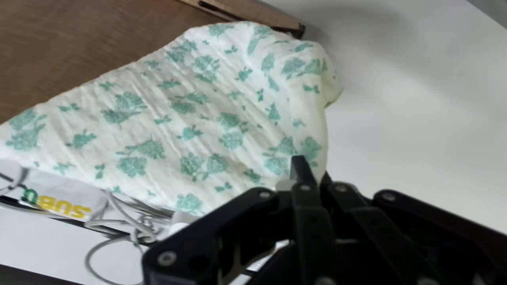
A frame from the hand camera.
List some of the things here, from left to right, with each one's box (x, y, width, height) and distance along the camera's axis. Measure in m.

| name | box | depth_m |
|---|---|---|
| brown wooden board | [0, 0, 224, 123] | 0.212 |
| white cable | [84, 190, 85, 95] | 0.490 |

